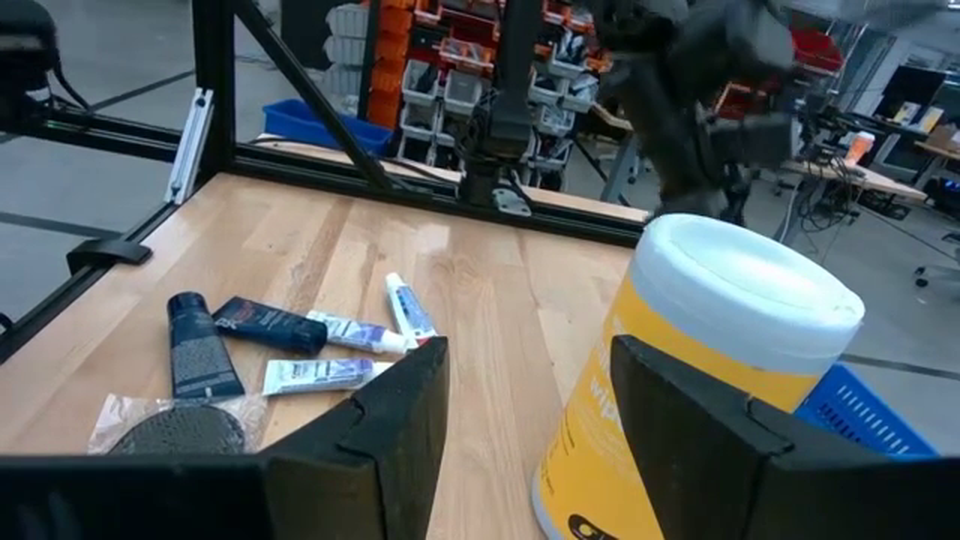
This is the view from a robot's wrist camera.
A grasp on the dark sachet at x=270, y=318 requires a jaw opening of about 3.3cm.
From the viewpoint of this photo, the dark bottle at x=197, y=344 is 36.7cm away.
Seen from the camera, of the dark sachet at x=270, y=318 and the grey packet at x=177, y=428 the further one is the dark sachet.
